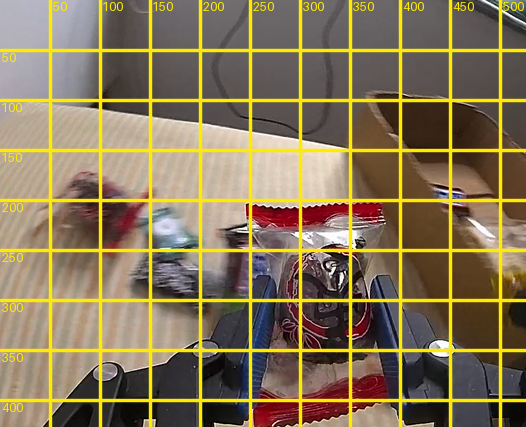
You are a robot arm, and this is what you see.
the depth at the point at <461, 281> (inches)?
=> about 7.4 in
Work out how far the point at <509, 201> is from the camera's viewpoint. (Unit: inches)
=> about 11.6 in
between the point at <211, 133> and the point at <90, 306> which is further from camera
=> the point at <211, 133>
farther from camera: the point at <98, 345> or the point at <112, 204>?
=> the point at <112, 204>
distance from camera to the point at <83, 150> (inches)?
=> about 10.1 in
